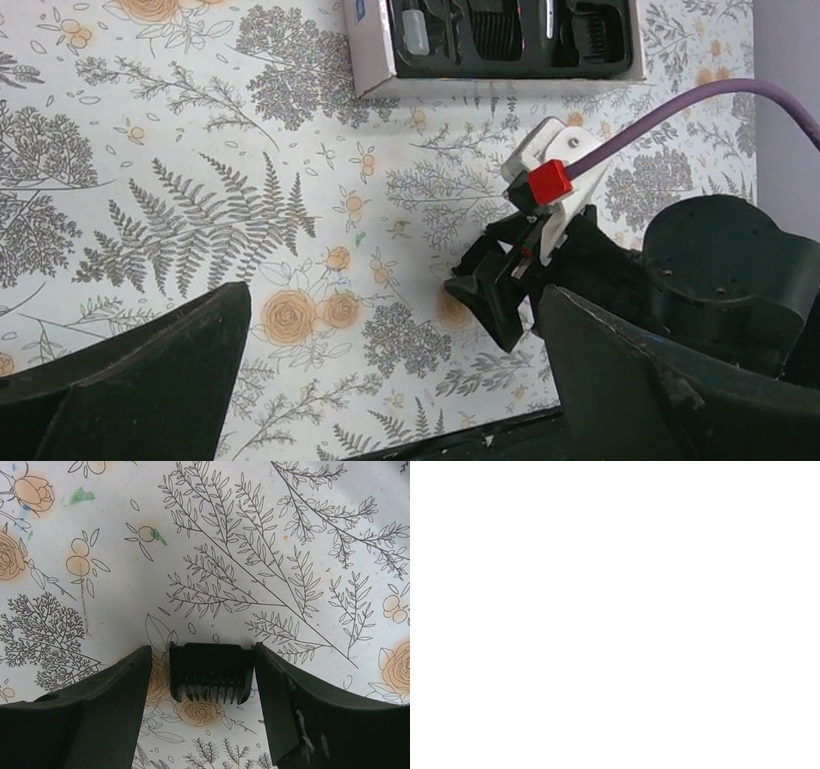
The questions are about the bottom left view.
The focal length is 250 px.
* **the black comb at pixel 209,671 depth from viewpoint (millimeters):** 145
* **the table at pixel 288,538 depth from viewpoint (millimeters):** 130
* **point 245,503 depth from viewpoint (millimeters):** 124
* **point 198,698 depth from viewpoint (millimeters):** 159
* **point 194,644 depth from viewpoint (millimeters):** 148
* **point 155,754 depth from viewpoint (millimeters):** 181
